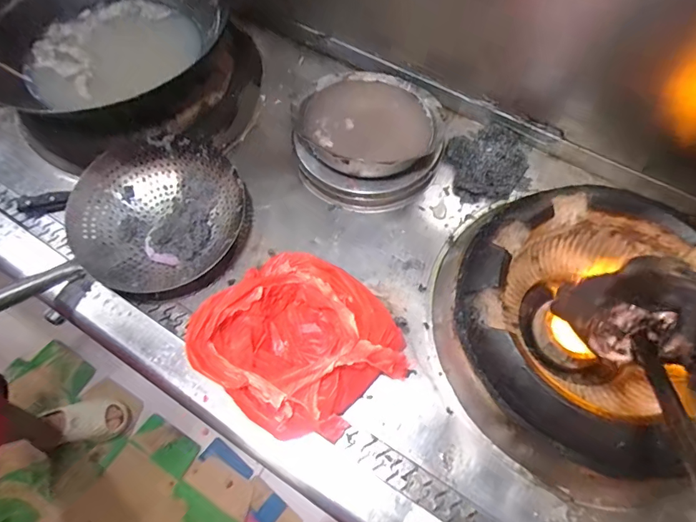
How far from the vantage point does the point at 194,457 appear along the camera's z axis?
4.309 feet

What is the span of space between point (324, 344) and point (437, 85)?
593mm

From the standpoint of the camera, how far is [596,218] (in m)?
0.755

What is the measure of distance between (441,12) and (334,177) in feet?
1.216

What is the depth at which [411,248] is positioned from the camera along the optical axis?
837mm

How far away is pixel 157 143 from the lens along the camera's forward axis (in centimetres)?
82.8

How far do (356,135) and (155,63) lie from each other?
0.612m

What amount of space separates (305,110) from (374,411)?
0.570 metres

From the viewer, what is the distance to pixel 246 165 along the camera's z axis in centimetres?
95.1

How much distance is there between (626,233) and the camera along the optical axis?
2.534 feet

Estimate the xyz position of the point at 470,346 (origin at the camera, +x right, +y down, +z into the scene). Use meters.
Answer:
(0.194, 0.136, 0.696)

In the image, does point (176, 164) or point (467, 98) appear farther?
point (467, 98)

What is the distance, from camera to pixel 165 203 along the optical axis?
83.3 centimetres

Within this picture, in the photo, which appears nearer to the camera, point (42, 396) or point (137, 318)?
point (137, 318)

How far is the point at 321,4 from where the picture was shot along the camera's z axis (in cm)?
104.9

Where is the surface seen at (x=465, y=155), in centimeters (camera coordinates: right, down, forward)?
(23.6, -21.1, 88.0)

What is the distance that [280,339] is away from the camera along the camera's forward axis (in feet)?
2.420

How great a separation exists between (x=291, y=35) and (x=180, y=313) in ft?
2.249

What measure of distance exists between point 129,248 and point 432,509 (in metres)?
0.660

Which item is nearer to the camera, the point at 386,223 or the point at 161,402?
the point at 386,223

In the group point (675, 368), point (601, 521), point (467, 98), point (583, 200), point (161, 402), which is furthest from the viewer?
point (161, 402)

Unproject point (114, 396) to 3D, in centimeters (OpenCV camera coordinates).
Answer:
(-69.3, 40.3, 130.3)

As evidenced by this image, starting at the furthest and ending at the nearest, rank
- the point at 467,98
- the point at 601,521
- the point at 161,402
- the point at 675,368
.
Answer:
1. the point at 161,402
2. the point at 467,98
3. the point at 601,521
4. the point at 675,368
